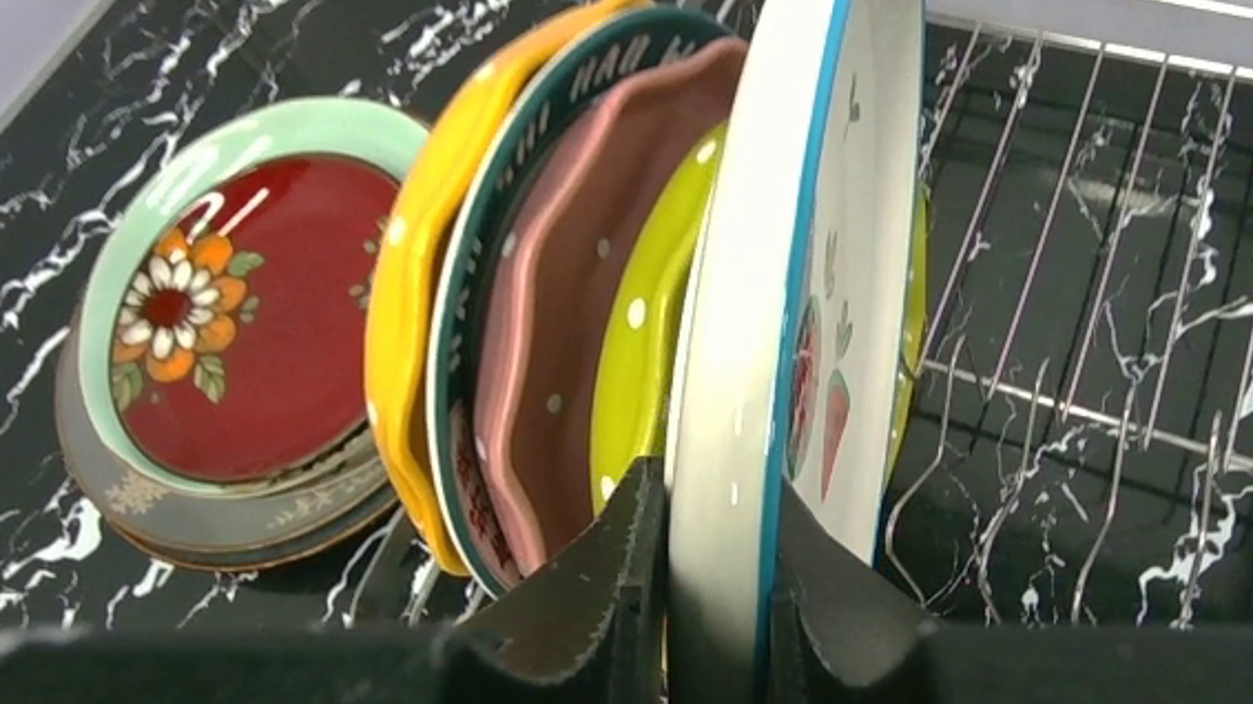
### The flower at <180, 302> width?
~53 millimeters

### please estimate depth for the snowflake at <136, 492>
~387 millimeters

